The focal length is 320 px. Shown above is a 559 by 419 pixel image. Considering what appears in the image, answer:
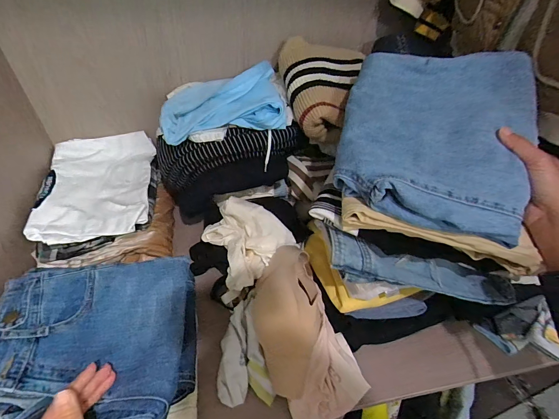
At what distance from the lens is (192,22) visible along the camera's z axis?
0.56m

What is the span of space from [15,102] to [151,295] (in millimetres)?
431

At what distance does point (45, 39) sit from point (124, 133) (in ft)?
0.64

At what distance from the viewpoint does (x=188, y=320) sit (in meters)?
0.45

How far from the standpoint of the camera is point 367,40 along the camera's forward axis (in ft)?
2.10

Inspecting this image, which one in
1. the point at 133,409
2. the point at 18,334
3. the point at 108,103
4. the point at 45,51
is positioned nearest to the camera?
the point at 133,409

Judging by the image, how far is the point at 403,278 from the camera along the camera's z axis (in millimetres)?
392

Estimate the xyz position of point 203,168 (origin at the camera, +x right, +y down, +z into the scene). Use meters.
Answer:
(-0.130, -0.071, 0.543)

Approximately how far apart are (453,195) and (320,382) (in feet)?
1.00

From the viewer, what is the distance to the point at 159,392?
362 mm

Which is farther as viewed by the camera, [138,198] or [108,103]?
[108,103]

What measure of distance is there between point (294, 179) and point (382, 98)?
0.759 feet

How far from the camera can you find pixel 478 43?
500 millimetres

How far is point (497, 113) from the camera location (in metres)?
0.39

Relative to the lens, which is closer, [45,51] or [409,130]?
[409,130]

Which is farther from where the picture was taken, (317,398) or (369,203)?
(317,398)

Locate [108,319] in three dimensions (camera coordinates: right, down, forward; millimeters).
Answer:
(-232, 149, 428)

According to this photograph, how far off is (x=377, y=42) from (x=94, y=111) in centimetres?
57.2

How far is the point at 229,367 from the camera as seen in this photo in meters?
0.46

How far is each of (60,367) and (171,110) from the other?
0.40 meters

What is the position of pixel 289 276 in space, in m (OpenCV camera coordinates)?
(0.014, 0.095, 0.449)

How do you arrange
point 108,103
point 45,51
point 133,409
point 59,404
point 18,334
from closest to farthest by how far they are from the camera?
point 59,404
point 133,409
point 18,334
point 45,51
point 108,103

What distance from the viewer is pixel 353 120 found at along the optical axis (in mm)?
419
